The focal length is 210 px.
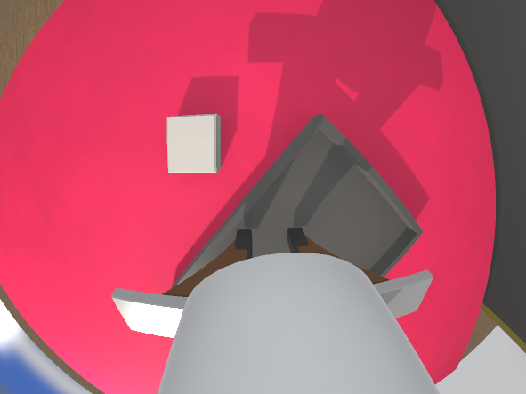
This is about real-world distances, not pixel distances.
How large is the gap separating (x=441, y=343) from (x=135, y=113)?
1.741 feet

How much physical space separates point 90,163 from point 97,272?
10.4 centimetres

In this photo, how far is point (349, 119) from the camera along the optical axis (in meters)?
0.123

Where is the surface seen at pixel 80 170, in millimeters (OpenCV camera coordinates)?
(-147, -20, 124)

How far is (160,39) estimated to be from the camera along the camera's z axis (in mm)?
103

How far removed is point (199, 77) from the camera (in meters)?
0.113

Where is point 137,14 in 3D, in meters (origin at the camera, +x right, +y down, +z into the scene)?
(-0.094, -0.135, 0.095)

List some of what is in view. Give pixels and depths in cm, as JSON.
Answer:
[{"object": "block", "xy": [194, 144], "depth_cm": 10.9}, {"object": "tray", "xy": [320, 205], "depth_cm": 13.4}]

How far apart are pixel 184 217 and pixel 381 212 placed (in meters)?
0.140

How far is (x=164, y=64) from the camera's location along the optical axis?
0.109 m

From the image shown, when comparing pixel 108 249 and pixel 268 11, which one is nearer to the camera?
pixel 268 11

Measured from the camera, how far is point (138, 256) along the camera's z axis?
14.4 centimetres

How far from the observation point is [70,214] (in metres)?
0.133

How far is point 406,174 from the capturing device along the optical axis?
13.4cm

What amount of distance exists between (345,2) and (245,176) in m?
0.150

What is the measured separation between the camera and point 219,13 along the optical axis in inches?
3.94
